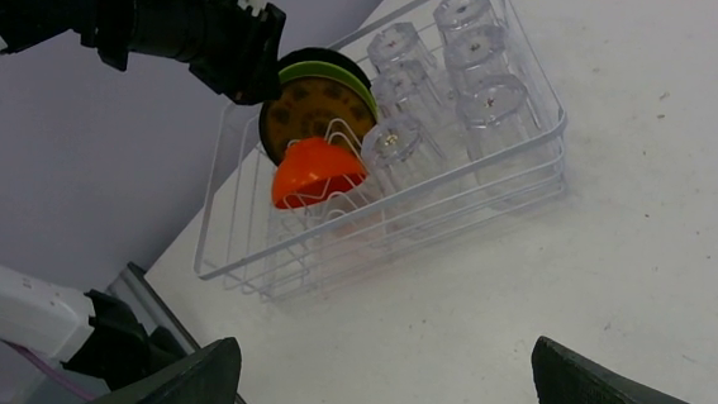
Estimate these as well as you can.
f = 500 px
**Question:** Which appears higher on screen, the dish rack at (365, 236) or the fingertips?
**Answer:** the dish rack at (365, 236)

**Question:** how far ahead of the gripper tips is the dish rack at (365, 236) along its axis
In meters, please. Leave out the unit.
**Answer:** 0.329

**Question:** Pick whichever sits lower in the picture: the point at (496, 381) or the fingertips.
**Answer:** the point at (496, 381)

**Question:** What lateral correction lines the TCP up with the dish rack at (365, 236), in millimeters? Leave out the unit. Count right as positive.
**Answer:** -25

